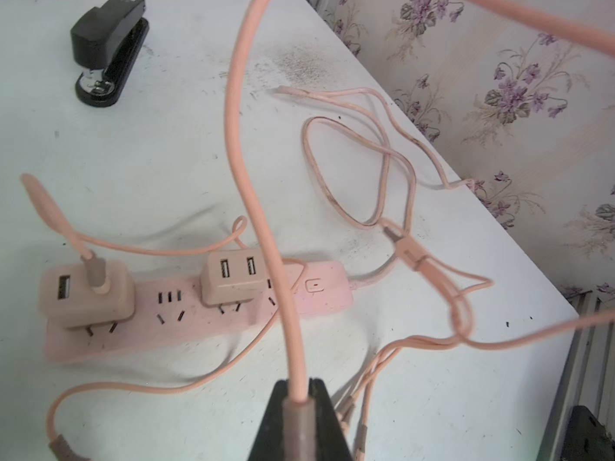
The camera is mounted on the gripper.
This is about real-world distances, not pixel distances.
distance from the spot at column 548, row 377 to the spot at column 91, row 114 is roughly 59.5 cm
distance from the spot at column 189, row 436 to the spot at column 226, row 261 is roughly 12.0 cm
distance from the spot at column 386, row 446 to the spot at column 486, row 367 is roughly 16.3 cm
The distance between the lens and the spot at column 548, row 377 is 37.5 cm.
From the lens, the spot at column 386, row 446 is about 25.8 cm away.
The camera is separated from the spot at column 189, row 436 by 20.6 cm.
